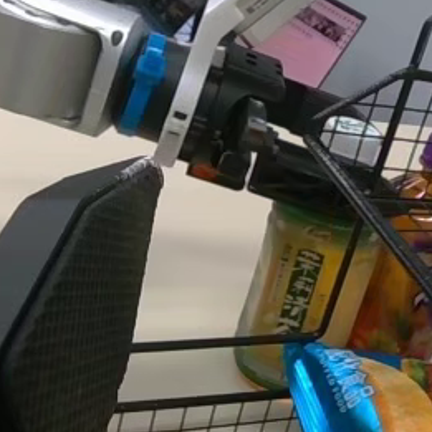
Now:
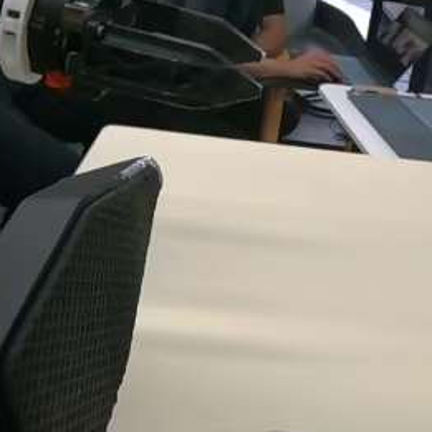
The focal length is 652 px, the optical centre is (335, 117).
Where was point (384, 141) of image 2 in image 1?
hidden
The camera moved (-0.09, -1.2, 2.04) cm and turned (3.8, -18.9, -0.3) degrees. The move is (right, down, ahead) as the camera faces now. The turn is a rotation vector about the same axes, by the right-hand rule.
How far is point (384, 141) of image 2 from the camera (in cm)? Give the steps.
In image 1: hidden, so can't triangulate
Depth ≈ 108.4 cm
